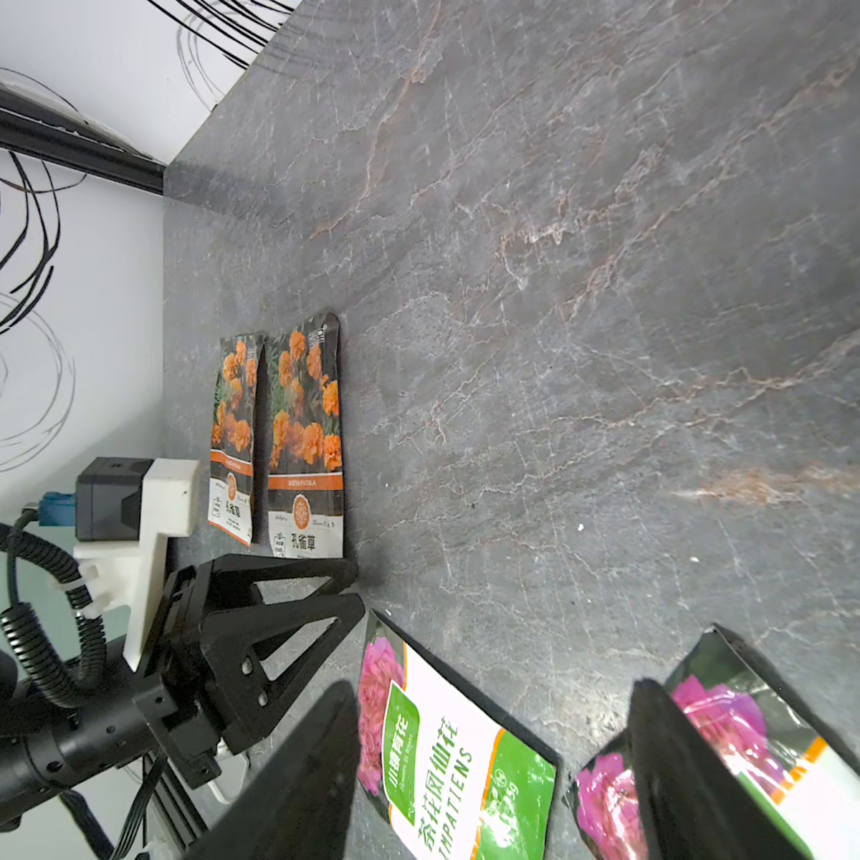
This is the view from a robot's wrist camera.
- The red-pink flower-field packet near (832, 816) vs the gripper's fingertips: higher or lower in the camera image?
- Lower
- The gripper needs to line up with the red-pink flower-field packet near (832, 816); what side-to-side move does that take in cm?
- Right by 9.8 cm
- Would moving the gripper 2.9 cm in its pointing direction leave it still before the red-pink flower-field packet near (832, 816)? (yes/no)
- No
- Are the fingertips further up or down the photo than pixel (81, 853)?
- Up
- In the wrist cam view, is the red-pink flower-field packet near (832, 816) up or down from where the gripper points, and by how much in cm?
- Down by 7.0 cm
